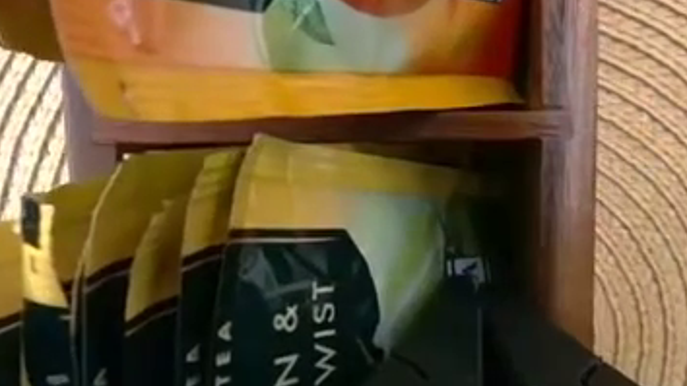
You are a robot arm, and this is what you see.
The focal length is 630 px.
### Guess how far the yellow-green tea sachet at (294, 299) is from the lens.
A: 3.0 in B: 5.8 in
A

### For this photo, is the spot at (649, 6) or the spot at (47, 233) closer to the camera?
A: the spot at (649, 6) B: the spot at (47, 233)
B

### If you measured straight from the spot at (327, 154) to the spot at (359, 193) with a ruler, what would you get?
0.3 in

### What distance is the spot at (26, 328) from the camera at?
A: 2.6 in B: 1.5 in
A

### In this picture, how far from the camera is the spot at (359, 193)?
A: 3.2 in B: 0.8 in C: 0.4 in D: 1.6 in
A

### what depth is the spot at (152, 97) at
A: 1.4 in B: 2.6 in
B

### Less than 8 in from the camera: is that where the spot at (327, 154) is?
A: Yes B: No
A

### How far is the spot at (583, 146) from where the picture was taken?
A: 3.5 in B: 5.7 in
A

